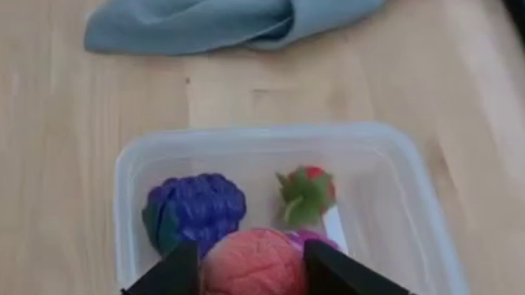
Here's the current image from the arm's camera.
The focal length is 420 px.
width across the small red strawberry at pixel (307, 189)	2.9 centimetres
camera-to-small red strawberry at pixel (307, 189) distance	24.5 centimetres
